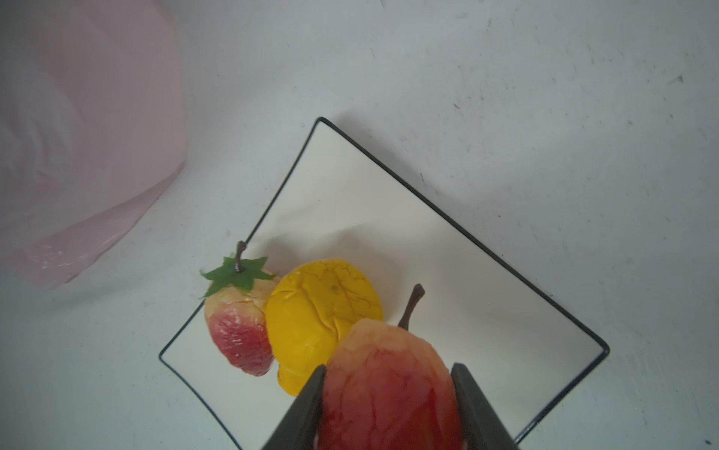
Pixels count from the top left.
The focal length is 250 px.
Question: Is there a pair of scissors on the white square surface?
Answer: No, there are no scissors on it.

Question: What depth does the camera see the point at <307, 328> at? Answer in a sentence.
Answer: The camera depth at the point at <307, 328> is 4.7 inches.

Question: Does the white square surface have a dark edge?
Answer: Yes, it has a dark edge.

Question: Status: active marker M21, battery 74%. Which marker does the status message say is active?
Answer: The active marker is M21.

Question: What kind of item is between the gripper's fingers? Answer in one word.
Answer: Fruit

